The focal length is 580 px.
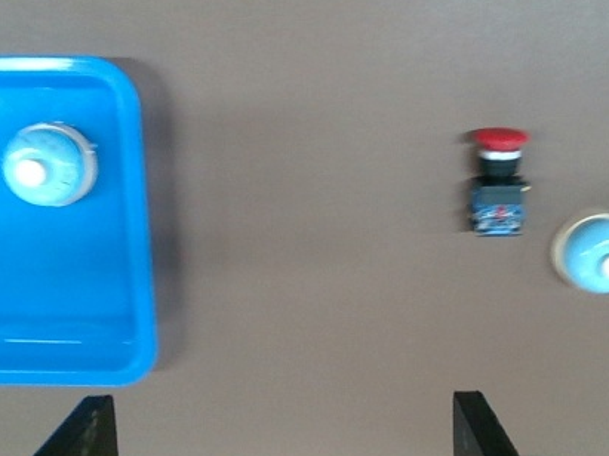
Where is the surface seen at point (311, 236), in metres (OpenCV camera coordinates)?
(0.006, 0.006, 0.464)

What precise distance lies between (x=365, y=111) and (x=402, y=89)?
32 millimetres

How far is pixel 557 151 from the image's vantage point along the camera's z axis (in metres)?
0.43

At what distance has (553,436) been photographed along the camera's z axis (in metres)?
0.51

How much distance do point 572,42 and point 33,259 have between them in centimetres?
45.8

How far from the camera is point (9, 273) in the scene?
48.5 centimetres

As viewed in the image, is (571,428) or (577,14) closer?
(577,14)

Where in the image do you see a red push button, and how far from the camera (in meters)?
(497, 185), 0.417 meters

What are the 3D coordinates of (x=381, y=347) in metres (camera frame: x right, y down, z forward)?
(0.065, 0.100, 0.490)

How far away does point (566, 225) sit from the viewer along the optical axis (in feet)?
1.48

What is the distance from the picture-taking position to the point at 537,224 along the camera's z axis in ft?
1.48

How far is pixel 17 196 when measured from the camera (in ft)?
1.53

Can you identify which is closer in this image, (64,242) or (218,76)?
(218,76)

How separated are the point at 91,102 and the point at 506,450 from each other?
40.7 cm

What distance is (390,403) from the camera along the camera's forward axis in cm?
50.5

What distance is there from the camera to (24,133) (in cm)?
42.2
